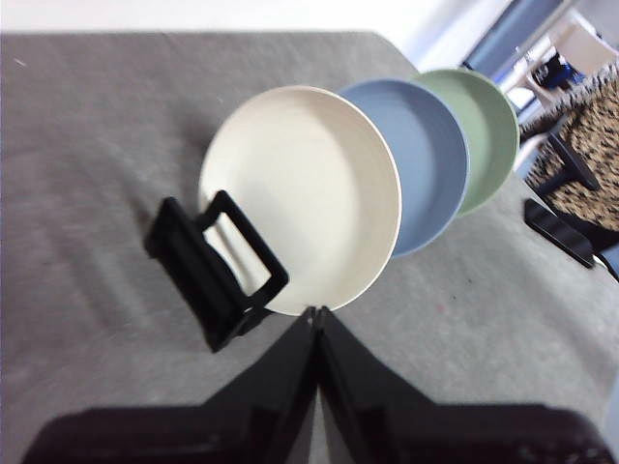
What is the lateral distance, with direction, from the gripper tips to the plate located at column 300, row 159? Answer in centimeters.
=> 1.6 centimeters left.
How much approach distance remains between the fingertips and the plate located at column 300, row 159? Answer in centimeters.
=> Approx. 30.0 centimeters.
